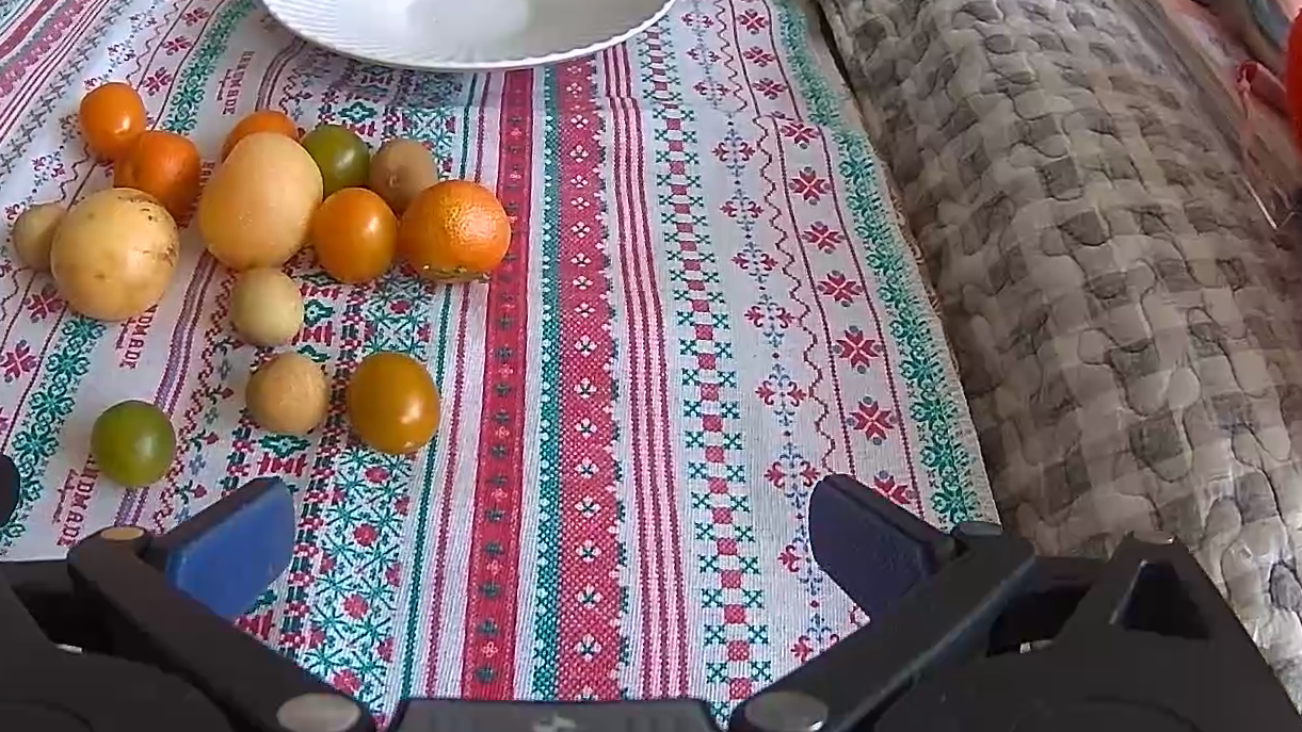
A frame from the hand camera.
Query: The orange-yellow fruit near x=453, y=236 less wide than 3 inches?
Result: Yes.
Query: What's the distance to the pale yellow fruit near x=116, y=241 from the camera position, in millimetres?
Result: 250 millimetres.
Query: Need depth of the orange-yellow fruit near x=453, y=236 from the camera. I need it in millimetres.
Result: 267 millimetres.
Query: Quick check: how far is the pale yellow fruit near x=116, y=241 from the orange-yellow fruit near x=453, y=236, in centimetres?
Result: 12.1 centimetres.
